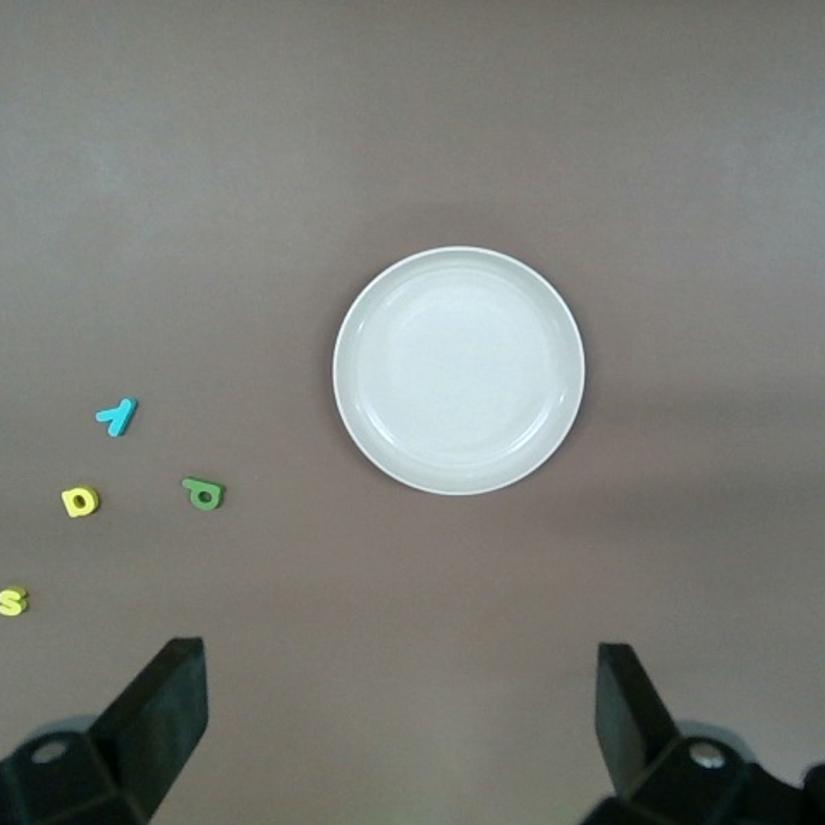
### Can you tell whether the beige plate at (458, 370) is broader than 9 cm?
yes

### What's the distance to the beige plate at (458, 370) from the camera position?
about 54.3 cm

